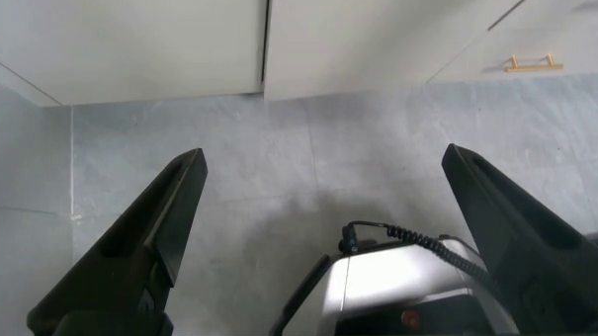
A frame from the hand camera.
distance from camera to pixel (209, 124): 0.756 meters.
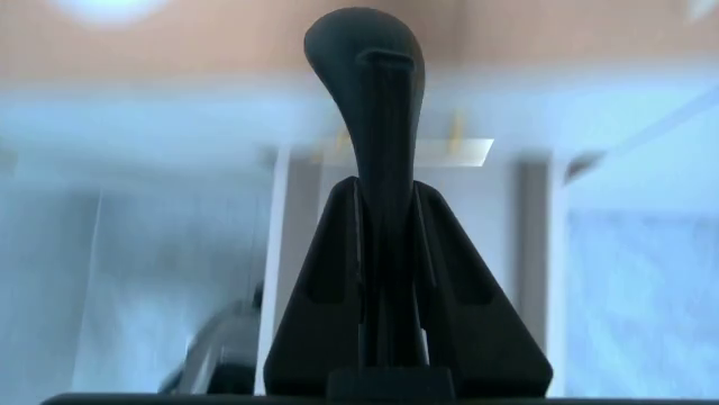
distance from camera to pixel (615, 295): 0.784 meters.
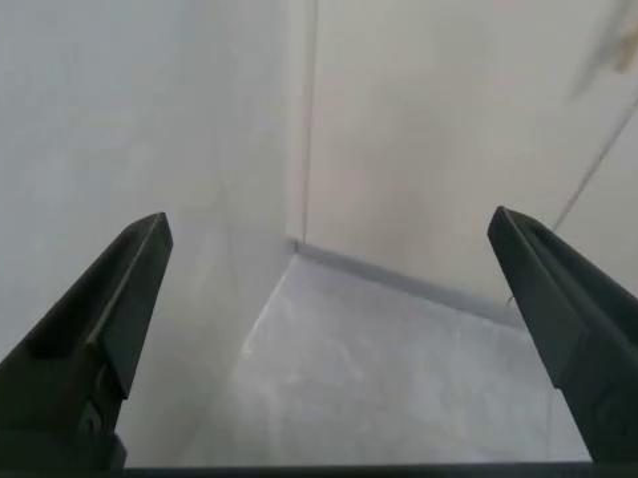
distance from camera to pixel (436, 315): 0.873 meters.
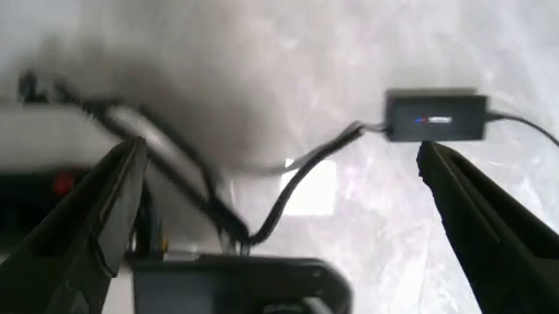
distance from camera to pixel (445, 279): 0.849 meters.
